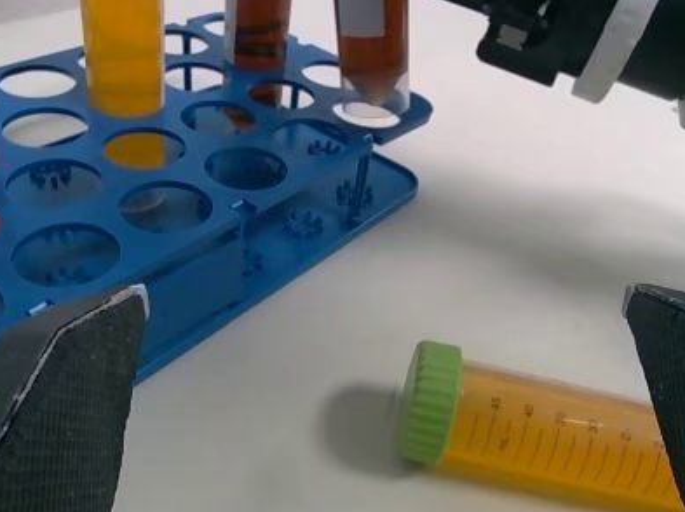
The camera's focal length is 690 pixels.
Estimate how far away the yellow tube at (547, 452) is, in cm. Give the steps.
Physical size ≈ 3.1 cm
Edges: (538, 491), (564, 385)
Apparent size = √((564 − 538)² + (491 − 385)²) = 109 px
Distance from the camera = focal length × physical size / apparent size = 690 × 3.1 / 109 = 19.6 cm
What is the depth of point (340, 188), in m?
0.30
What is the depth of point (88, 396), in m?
0.08
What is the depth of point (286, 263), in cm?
26.1
